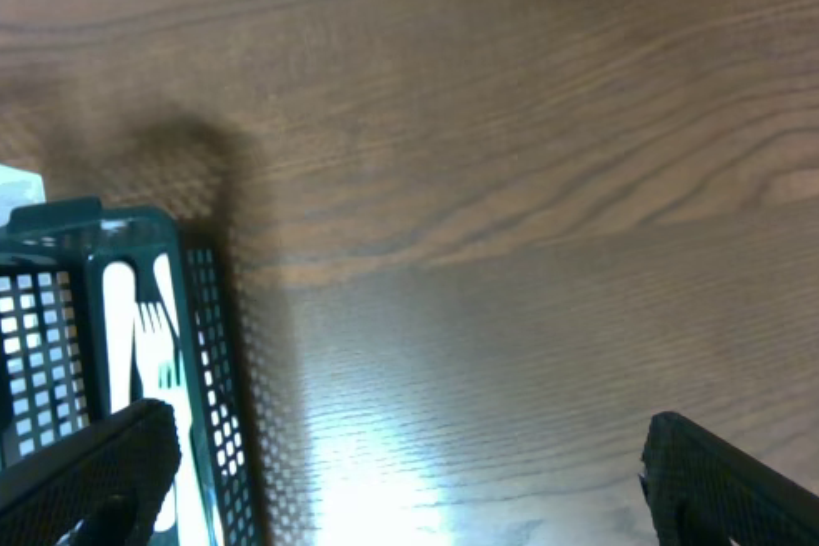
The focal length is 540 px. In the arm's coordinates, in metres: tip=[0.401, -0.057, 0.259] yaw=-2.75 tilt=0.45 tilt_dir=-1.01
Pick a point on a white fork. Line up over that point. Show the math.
White fork: at (162, 372)
Going straight down, the gripper lands at: (441, 307)
Offset right in the picture ≈ -0.192 m
Offset up in the picture ≈ -0.046 m
Picture right, in the arm's axes = (cos(yaw), sin(yaw)) = (cos(-2.75), sin(-2.75)) = (-0.924, -0.382)
Picture up, in the arm's axes = (-sin(yaw), cos(yaw)) = (0.382, -0.924)
Move = offset right · picture right + offset up · picture up = -0.192 · (-0.924, -0.382) + (-0.046) · (0.382, -0.924) = (0.160, 0.116) m
New position = tip + move = (0.401, -0.057) + (0.160, 0.116) = (0.561, 0.059) m
Distance to move = √(0.160² + 0.116²) = 0.198 m
Lined up to begin with (within 0.02 m)? 0.198 ≥ 0.02, so no
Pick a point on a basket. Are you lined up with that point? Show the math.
Basket: at (35, 262)
Going straight down, the gripper lands at: (441, 307)
Offset right in the picture ≈ -0.257 m
Offset up in the picture ≈ 0.030 m
Picture right, in the arm's axes = (cos(yaw), sin(yaw)) = (cos(-2.75), sin(-2.75)) = (-0.924, -0.382)
Picture up, in the arm's axes = (-sin(yaw), cos(yaw)) = (0.382, -0.924)
Move = offset right · picture right + offset up · picture up = -0.257 · (-0.924, -0.382) + 0.030 · (0.382, -0.924) = (0.249, 0.070) m
New position = tip + move = (0.401, -0.057) + (0.249, 0.070) = (0.650, 0.013) m
Distance to move = √(0.249² + 0.070²) = 0.259 m
Lined up (within 0.02 m)? 0.259 ≥ 0.02, so no
